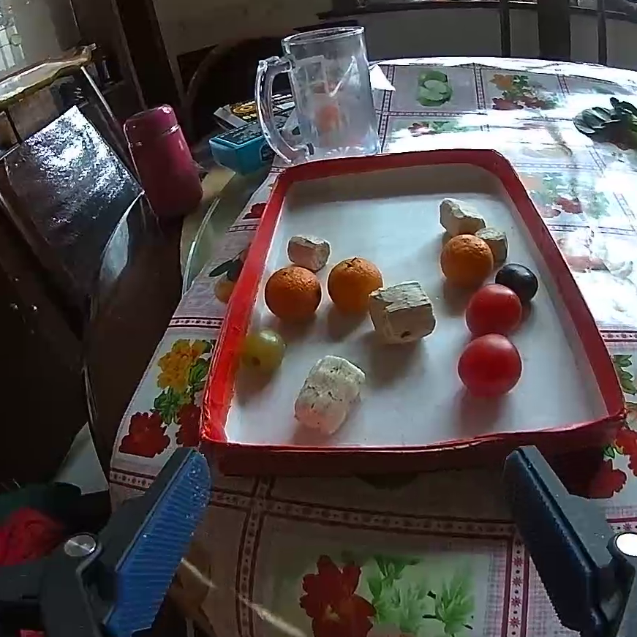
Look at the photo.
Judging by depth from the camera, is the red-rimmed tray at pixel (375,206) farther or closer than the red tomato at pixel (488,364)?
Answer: farther
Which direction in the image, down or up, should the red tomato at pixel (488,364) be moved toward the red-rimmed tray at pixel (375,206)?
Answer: up
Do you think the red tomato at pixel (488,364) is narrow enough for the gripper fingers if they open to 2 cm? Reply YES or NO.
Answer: NO
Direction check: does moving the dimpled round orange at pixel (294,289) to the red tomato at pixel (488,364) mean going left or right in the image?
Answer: right
